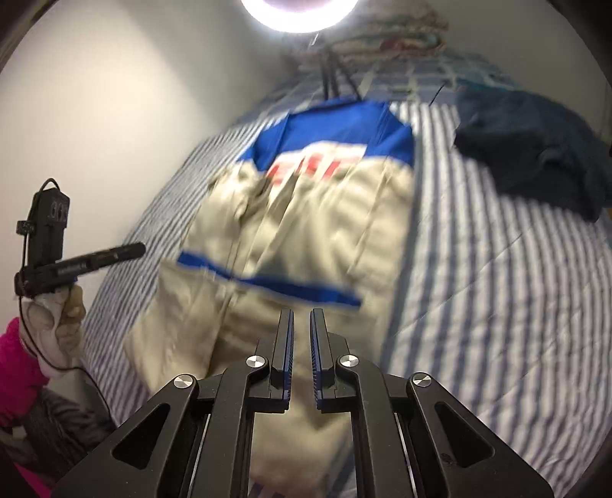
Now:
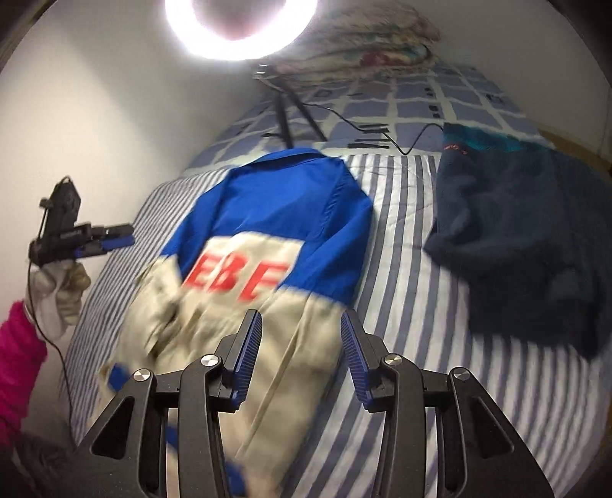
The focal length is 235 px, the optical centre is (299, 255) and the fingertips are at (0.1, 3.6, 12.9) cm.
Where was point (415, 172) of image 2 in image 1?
[437, 112]
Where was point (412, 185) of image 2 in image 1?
[437, 119]
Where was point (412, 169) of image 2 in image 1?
[435, 111]
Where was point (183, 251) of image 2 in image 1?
[257, 161]
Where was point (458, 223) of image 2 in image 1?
[472, 121]
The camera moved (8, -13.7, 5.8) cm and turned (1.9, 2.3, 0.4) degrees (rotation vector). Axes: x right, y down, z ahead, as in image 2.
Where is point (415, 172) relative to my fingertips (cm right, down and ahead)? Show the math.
In image 1: (437, 112)
Lens distortion: too large to triangulate
Depth: about 27.1 cm
Right of the camera: about 15.4 cm
Down from the camera: about -10.9 cm
Offset = (right, down, depth) - fingertips = (15.4, -10.9, 27.1) - (0.1, 3.6, 12.9) = (15.3, -14.5, 14.2) cm
Would the fingertips close on that exact spot? no
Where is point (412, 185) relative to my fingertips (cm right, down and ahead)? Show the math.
In image 1: (437, 119)
Lens distortion: too large to triangulate
Depth: about 26.4 cm
Right of the camera: about 14.3 cm
Down from the camera: about -8.8 cm
Offset = (right, down, depth) - fingertips = (14.3, -8.8, 26.4) - (0.1, 3.6, 12.9) = (14.2, -12.4, 13.5) cm
Would the fingertips close on that exact spot? no
